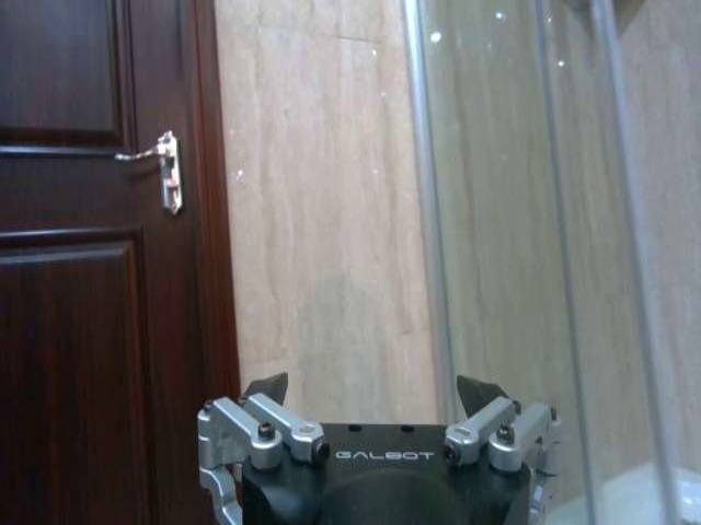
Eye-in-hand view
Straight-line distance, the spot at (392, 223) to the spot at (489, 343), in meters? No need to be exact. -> 0.36 meters
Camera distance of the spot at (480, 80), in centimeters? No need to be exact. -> 97 centimeters
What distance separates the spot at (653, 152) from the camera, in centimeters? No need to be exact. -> 119 centimeters
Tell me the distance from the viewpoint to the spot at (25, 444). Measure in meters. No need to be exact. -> 0.73 meters
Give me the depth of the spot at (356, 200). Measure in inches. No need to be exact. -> 36 inches
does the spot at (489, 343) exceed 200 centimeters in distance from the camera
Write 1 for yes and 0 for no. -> 0
